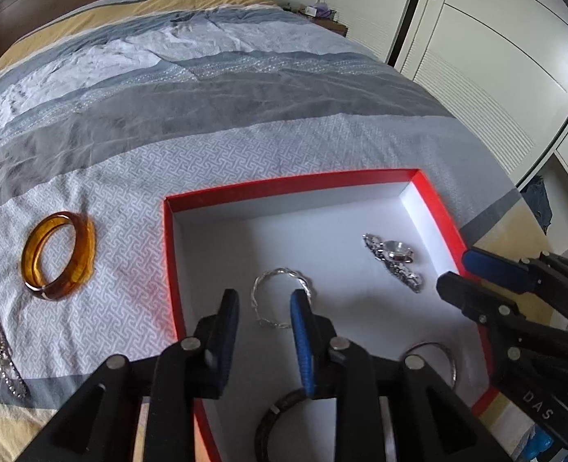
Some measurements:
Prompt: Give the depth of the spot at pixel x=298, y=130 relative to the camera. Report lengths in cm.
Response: roughly 24.0 cm

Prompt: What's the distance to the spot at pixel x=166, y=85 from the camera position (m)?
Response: roughly 0.271 m

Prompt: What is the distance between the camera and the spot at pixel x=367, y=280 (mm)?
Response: roughly 174 mm

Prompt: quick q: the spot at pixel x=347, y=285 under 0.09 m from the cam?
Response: nope

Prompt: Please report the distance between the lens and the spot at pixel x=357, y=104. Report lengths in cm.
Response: roughly 30.2 cm

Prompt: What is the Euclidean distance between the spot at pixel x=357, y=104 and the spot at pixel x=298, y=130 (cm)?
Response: roughly 12.8 cm

